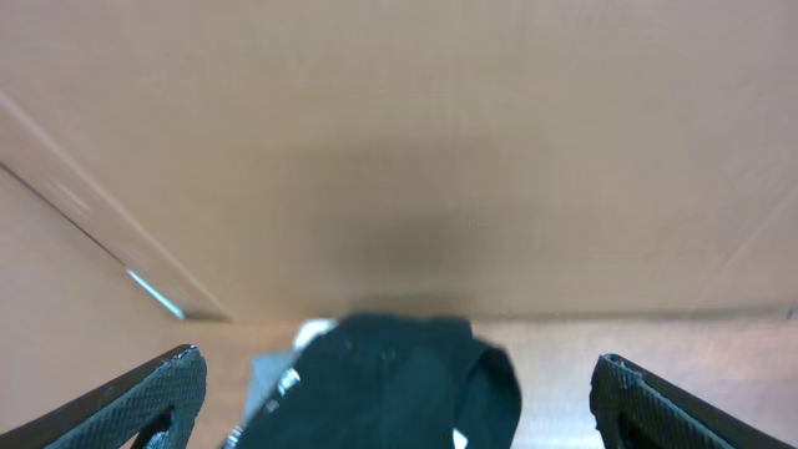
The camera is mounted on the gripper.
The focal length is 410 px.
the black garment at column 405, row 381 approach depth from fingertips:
18.2 cm
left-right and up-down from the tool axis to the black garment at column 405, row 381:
0.5 cm to the right; 19.9 cm down
